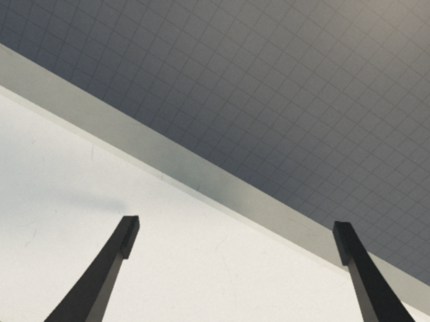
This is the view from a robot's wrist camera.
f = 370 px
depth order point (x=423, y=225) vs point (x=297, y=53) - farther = point (x=423, y=225)
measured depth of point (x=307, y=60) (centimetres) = 82.2
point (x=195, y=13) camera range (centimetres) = 79.6
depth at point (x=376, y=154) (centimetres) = 92.5
